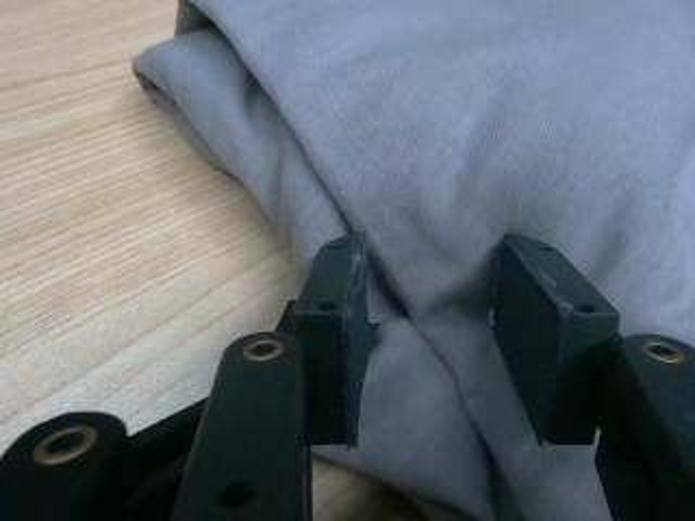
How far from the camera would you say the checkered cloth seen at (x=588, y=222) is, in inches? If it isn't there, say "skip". skip
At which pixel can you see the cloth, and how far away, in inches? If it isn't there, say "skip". (x=537, y=131), 3.9 inches
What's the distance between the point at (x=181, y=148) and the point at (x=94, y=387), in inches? That's roughly 2.8 inches.
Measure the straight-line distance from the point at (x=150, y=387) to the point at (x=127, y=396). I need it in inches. That's roughly 0.2 inches.
